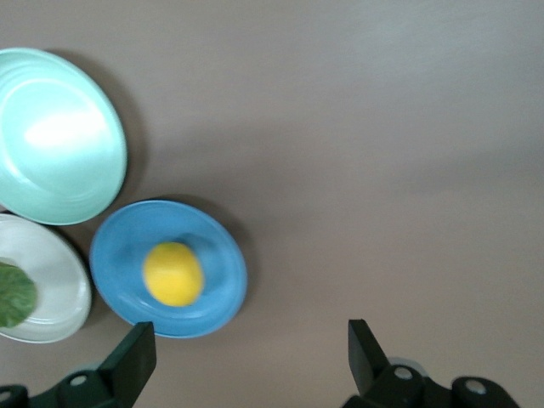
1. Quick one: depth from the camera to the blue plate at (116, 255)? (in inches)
16.8
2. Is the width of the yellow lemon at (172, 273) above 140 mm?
No.
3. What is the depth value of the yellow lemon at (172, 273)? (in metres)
0.373
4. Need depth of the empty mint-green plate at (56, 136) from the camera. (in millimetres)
384
